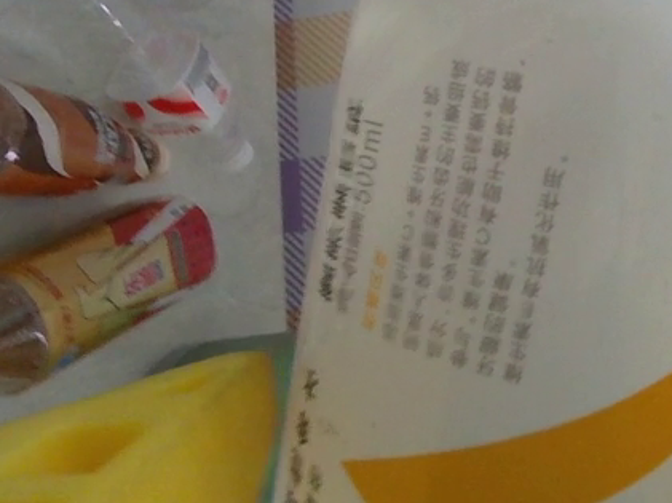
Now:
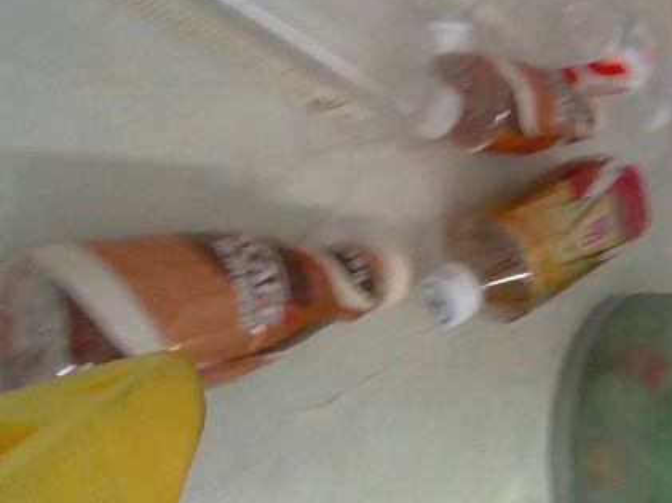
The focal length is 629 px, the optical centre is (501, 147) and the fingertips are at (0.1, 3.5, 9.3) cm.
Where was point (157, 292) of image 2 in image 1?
out of view
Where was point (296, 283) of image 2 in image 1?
out of view
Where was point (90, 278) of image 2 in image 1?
out of view
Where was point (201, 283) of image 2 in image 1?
out of view
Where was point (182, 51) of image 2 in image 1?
out of view
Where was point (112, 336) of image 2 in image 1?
out of view
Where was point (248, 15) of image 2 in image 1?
out of view
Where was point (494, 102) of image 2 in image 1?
[6, 136]
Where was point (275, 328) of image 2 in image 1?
out of view
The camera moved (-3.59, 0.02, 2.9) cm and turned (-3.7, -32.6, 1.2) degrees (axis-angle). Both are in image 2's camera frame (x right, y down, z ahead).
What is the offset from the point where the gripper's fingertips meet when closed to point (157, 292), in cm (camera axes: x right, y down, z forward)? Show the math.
In image 1: out of view, so can't triangulate
Estimated depth ≈ 19.6 cm
Right of the camera = (x - centre x) * depth / focal length = (157 - 501) * 19.6 / 629 = -10.7 cm
Down from the camera = (y - centre y) * depth / focal length = (292 - 147) * 19.6 / 629 = 4.5 cm
From the fingertips = (right, down, depth) - fingertips = (-10.7, 4.5, 19.6) - (0.1, 3.5, 9.3) = (-10.8, 1.0, 10.3) cm
Between the fingers? no
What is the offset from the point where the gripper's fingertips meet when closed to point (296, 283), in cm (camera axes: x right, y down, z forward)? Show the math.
In image 1: out of view, so can't triangulate
Estimated depth ≈ 24.6 cm
Right of the camera = (x - centre x) * depth / focal length = (296 - 501) * 24.6 / 629 = -8.0 cm
Down from the camera = (y - centre y) * depth / focal length = (283 - 147) * 24.6 / 629 = 5.3 cm
From the fingertips = (right, down, depth) - fingertips = (-8.0, 5.3, 24.6) - (0.1, 3.5, 9.3) = (-8.1, 1.8, 15.3) cm
Between the fingers? no
